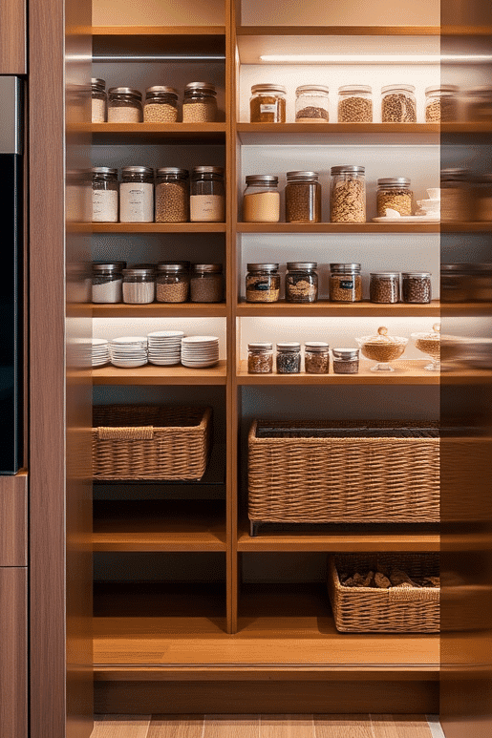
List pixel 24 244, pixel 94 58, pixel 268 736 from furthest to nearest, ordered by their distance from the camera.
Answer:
pixel 94 58
pixel 268 736
pixel 24 244

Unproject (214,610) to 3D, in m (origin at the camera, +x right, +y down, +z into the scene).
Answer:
(-0.09, 0.71, 2.79)

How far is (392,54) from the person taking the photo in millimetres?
2809

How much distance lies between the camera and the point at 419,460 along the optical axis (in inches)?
105

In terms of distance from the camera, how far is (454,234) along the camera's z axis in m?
2.06

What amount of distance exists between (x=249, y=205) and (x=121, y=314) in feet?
1.61

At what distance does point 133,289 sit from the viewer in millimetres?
2688

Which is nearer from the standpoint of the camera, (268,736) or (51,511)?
(51,511)

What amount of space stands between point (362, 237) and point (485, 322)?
3.86 ft

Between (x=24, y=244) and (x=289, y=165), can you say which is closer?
(x=24, y=244)

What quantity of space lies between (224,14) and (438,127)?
71 centimetres

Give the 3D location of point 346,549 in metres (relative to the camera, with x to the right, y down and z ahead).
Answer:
(0.28, 0.50, 2.63)

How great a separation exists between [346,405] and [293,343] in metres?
0.31

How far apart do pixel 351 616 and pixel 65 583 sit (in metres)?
0.97

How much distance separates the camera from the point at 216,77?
113 inches

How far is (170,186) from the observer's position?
105 inches

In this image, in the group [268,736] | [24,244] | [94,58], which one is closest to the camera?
[24,244]

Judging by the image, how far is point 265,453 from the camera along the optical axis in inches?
104

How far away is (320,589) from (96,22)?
6.27 feet

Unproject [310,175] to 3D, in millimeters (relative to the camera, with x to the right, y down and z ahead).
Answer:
(190, -568, 2658)

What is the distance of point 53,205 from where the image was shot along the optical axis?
73.0 inches

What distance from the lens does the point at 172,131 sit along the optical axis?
101 inches
